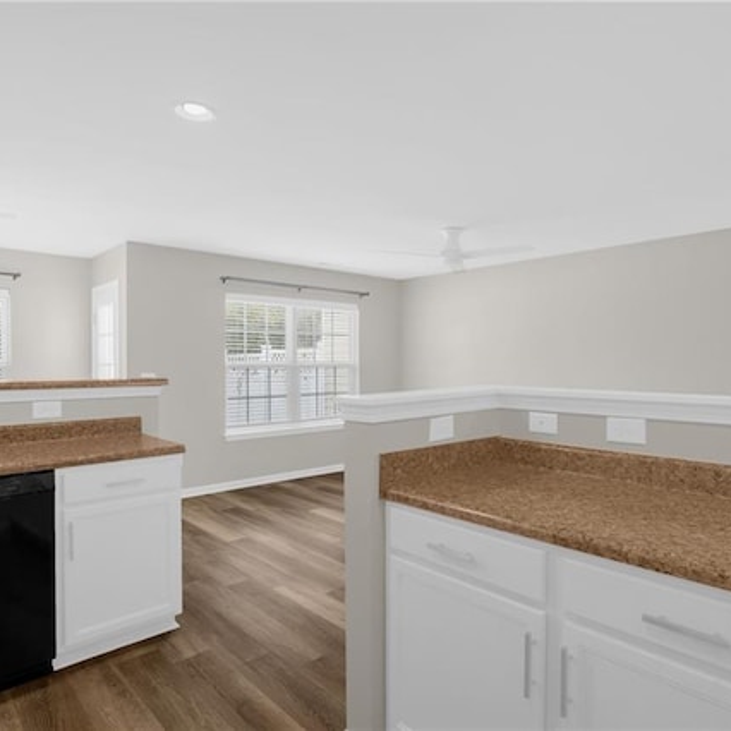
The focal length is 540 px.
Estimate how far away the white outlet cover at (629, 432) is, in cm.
182.8
